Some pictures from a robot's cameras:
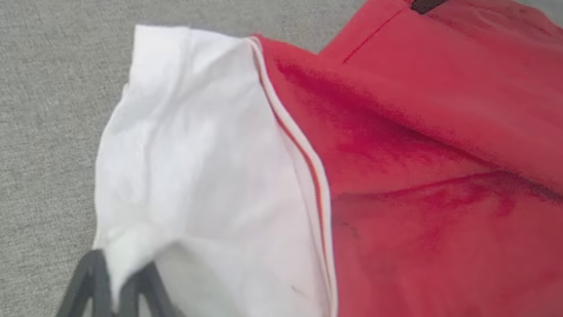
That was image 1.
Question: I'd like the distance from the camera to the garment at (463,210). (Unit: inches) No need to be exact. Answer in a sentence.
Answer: Looking through the camera, the garment at (463,210) is about 10 inches away.

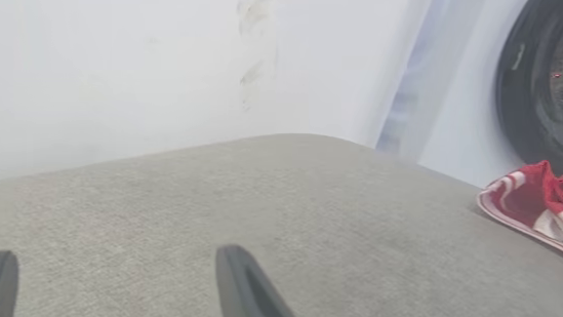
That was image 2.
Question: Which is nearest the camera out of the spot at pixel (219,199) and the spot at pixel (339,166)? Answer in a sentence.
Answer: The nearer to the camera, of the spot at pixel (219,199) and the spot at pixel (339,166), is the spot at pixel (219,199).

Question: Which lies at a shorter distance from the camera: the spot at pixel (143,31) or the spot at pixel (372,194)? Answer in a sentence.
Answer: Between the spot at pixel (143,31) and the spot at pixel (372,194), the lens is nearest to the spot at pixel (372,194).

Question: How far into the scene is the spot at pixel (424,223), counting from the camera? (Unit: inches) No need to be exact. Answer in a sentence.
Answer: Relative to the camera, the spot at pixel (424,223) sits at a depth of 16 inches.

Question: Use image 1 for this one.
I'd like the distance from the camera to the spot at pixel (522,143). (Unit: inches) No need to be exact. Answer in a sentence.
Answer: The distance between the lens and the spot at pixel (522,143) is 11 inches.

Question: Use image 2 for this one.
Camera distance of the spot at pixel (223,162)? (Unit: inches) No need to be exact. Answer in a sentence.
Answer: The camera is separated from the spot at pixel (223,162) by 17 inches.

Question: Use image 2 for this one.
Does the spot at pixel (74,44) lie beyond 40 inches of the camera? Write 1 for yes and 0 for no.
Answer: 0

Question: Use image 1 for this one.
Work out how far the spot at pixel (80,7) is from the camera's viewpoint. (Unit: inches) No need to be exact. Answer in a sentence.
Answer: Seen from the camera, the spot at pixel (80,7) lies at a depth of 10 inches.

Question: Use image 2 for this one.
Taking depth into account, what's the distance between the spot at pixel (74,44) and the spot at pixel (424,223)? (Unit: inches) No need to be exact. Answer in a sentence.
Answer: The vector from the spot at pixel (74,44) to the spot at pixel (424,223) has a length of 15 inches.

